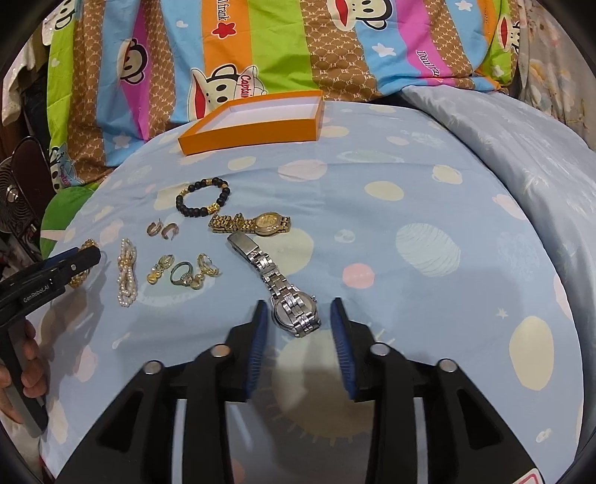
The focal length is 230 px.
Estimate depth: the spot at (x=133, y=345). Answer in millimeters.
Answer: About 121 millimeters
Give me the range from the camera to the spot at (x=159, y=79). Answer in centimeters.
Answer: About 46.7 centimeters
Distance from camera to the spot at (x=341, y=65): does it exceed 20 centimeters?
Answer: Yes
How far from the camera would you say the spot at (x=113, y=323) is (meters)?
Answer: About 0.133 meters
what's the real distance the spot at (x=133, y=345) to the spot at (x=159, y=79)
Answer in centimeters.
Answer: About 76.6 centimeters
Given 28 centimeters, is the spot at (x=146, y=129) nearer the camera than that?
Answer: No
